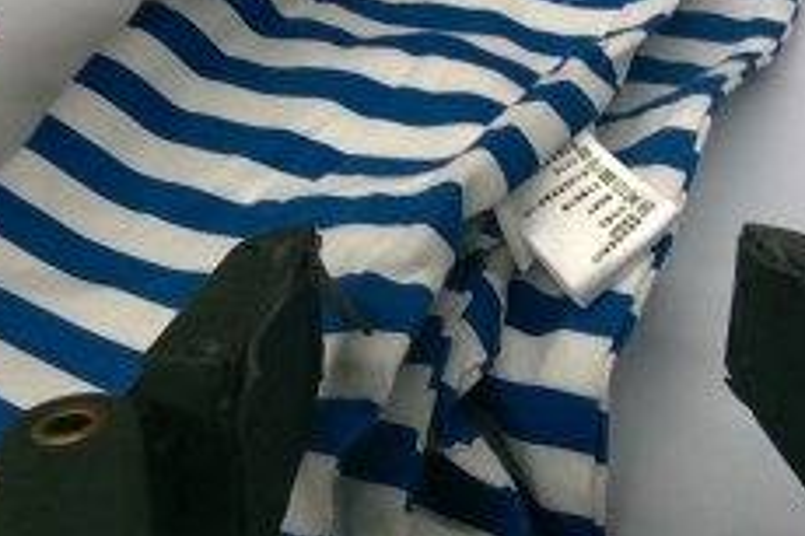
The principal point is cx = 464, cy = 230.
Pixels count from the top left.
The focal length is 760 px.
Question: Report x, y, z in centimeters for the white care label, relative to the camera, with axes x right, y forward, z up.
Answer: 2.0, 12.7, 0.1

